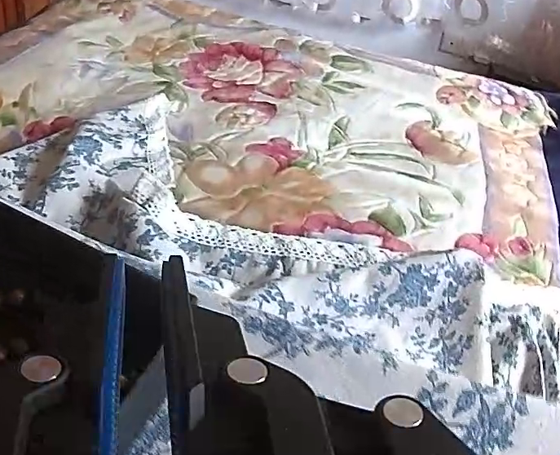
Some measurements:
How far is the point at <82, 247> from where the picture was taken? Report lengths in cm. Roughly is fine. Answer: about 23 centimeters
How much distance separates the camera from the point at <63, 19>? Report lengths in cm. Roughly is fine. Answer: about 109 centimeters
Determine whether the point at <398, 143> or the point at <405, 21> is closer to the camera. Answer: the point at <398, 143>
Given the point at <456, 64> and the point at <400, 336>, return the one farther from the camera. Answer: the point at <456, 64>
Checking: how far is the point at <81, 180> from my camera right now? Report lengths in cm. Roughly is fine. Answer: about 68 centimeters
